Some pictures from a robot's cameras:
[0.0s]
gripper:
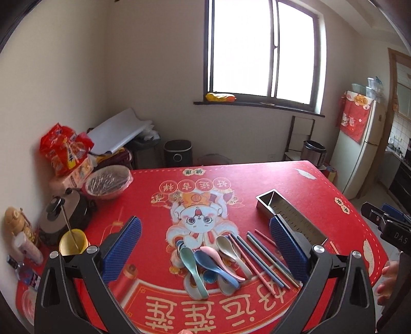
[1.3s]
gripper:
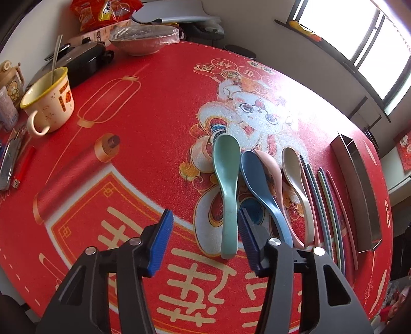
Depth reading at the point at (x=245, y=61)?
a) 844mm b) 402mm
b) 402mm
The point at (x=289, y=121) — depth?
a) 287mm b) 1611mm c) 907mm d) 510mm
a) 287mm
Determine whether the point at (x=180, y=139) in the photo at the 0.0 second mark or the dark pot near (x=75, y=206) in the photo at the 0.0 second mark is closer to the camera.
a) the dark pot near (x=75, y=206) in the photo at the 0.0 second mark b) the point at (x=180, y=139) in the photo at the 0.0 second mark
a) the dark pot near (x=75, y=206) in the photo at the 0.0 second mark
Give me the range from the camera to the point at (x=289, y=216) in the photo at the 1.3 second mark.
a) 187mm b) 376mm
a) 187mm
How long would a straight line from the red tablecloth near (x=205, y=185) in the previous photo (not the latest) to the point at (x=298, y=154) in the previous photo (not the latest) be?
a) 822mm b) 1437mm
b) 1437mm
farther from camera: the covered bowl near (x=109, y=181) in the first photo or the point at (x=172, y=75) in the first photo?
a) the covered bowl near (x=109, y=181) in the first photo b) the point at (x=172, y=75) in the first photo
b) the point at (x=172, y=75) in the first photo
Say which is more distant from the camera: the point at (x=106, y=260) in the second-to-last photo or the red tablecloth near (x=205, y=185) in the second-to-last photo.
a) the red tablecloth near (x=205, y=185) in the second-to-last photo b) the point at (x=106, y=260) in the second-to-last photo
a) the red tablecloth near (x=205, y=185) in the second-to-last photo
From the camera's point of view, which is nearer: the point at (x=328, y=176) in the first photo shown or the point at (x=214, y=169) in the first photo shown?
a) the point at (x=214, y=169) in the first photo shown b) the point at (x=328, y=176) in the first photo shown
a) the point at (x=214, y=169) in the first photo shown
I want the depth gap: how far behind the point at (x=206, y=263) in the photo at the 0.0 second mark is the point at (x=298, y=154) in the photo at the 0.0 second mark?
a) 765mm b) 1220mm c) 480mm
b) 1220mm
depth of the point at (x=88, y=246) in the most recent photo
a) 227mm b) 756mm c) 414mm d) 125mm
d) 125mm
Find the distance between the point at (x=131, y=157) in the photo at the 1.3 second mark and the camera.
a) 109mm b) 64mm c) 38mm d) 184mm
d) 184mm
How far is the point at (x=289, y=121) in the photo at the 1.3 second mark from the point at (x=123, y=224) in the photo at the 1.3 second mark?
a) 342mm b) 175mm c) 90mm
a) 342mm
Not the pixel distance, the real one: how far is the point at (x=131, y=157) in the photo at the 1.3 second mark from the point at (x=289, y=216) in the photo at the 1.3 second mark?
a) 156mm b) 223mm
b) 223mm
